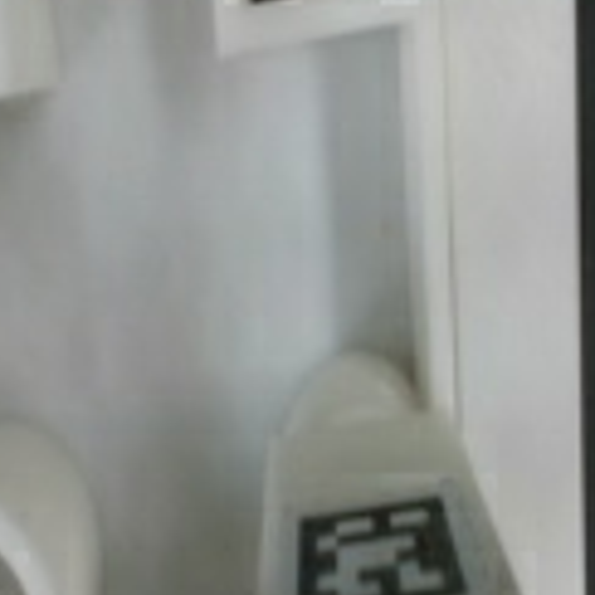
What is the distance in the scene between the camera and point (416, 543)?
0.332 ft

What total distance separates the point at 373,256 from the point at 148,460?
0.172 feet

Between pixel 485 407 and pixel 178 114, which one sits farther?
pixel 178 114

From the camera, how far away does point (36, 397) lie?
160 mm

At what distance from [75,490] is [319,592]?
8.5 centimetres

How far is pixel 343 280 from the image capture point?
6.23 inches

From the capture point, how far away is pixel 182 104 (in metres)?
0.155

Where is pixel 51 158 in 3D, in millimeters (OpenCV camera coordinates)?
(-48, -15, 156)

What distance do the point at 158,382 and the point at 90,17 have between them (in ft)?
0.138

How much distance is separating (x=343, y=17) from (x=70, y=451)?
77 millimetres

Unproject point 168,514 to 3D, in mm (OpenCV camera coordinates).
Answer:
(-27, 26, 163)

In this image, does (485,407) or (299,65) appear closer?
(485,407)

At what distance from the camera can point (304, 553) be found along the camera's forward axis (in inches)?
3.68

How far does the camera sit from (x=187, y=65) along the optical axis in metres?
0.154

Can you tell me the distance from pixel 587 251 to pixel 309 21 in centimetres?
6.8

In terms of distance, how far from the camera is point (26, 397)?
0.526 feet

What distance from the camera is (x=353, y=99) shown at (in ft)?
0.508

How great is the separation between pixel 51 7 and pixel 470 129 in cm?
8.1

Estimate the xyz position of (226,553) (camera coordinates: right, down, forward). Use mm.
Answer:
(-15, 31, 164)

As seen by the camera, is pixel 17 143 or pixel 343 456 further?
pixel 17 143

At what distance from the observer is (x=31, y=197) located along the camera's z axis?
0.513 ft
